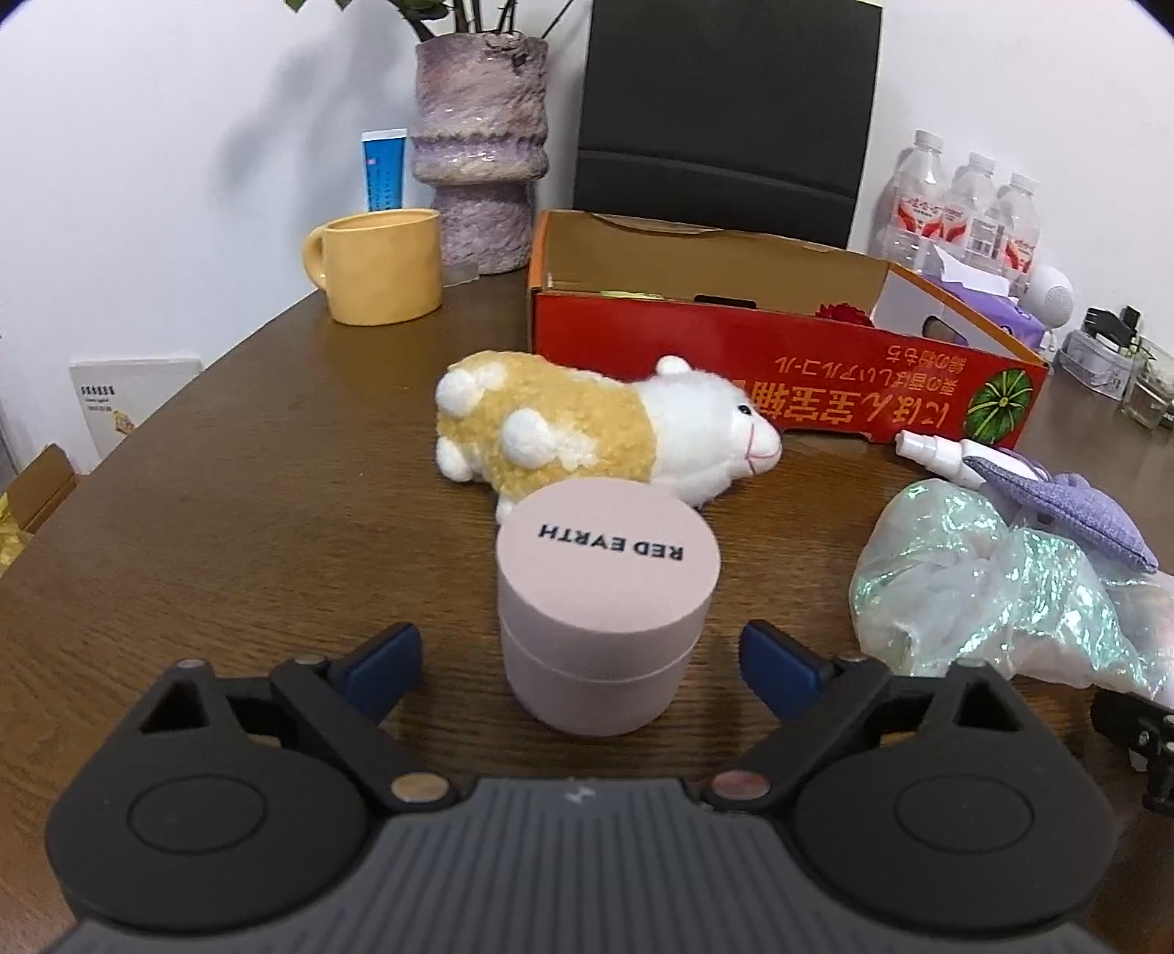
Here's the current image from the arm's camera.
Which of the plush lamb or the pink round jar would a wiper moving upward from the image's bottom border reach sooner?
the pink round jar
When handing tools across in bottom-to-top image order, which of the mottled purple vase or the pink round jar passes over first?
the pink round jar
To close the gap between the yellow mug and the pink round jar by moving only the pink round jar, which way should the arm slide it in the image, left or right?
left
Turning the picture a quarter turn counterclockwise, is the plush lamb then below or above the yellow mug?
above
